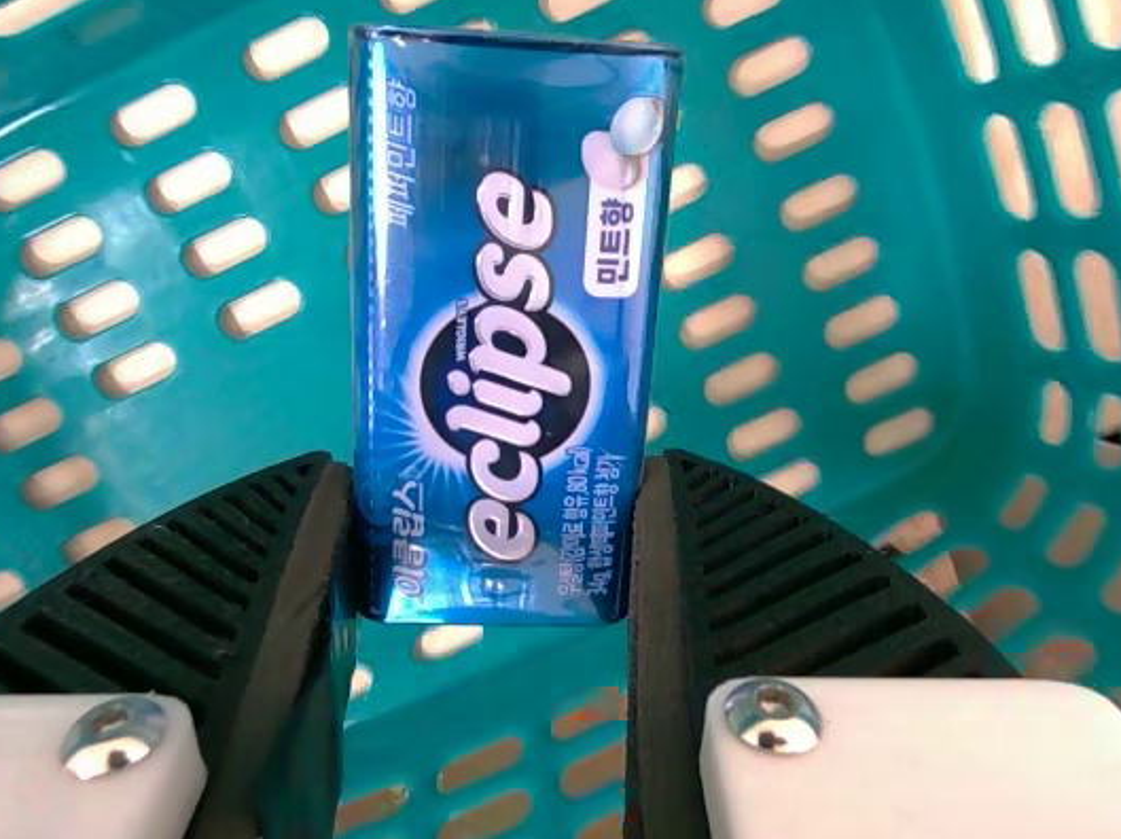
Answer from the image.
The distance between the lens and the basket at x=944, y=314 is nine inches.
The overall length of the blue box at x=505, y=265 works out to three inches.
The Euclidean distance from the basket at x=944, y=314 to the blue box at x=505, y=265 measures seven inches.
